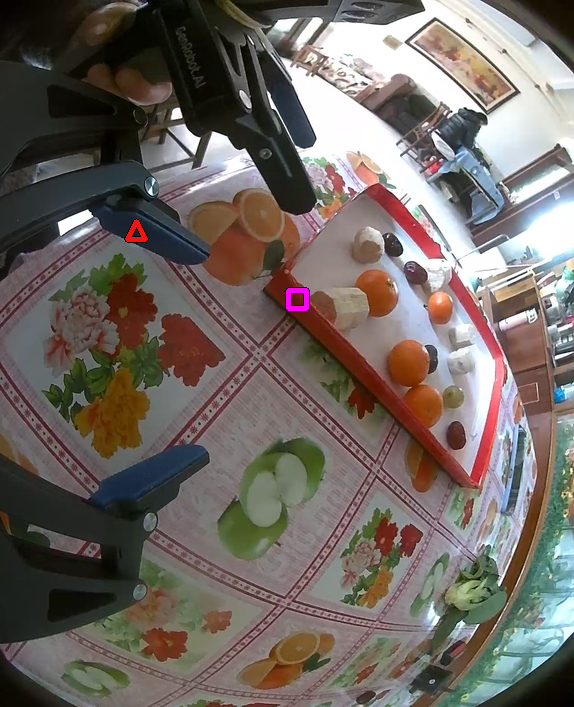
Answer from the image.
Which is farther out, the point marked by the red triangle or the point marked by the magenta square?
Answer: I think the point marked by the magenta square.
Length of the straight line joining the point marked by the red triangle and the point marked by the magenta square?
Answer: Roughly 10.2 cm.
